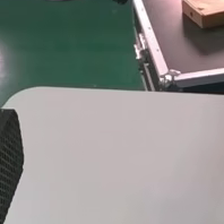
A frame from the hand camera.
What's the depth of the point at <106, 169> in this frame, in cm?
68.4 centimeters
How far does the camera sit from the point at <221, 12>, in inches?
61.5 inches
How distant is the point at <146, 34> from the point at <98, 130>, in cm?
85.5 centimeters
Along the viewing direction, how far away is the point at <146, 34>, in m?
1.555 meters
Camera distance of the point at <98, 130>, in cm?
75.5 centimeters
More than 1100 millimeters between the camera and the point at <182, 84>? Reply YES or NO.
YES
